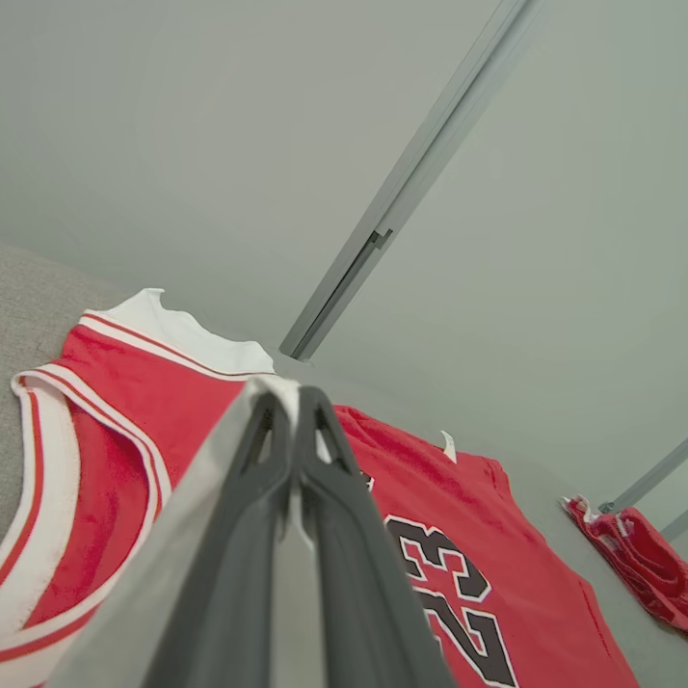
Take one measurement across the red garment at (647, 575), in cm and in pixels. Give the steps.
Physical size ~ 5.9 cm
Edge pixels: (632, 592), (672, 550)
Size in the image = sqrt((672 - 632)**2 + (592 - 550)**2) = 58 px
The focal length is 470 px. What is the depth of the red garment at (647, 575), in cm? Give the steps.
Depth = focal length * physical size / size in the image = 470 * 5.9 / 58 = 47.8 cm
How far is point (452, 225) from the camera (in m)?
0.760
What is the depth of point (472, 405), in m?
0.967
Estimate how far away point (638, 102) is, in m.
0.699
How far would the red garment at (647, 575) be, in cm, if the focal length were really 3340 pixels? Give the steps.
Depth = focal length * physical size / size in the image = 3340 * 5.9 / 58 = 339.8 cm
